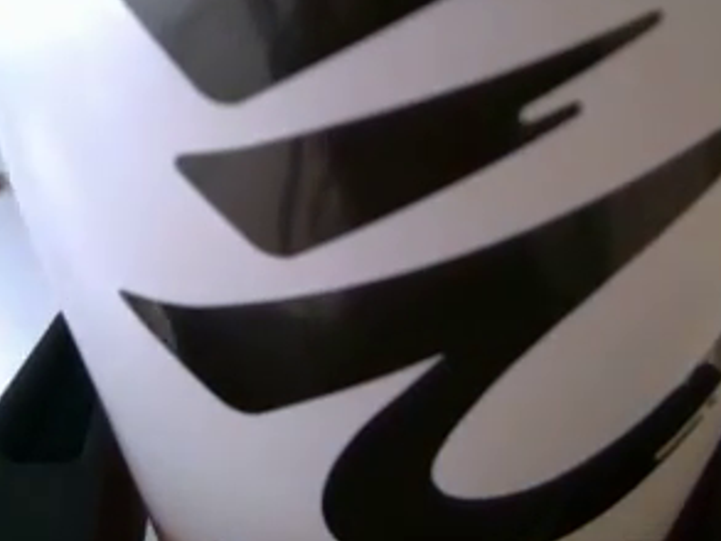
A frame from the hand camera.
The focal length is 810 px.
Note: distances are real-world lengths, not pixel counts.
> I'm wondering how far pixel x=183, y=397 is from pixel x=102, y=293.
10 millimetres
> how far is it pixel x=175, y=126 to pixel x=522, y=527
43 millimetres
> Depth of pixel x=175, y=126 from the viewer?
49 millimetres
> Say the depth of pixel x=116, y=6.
46 millimetres
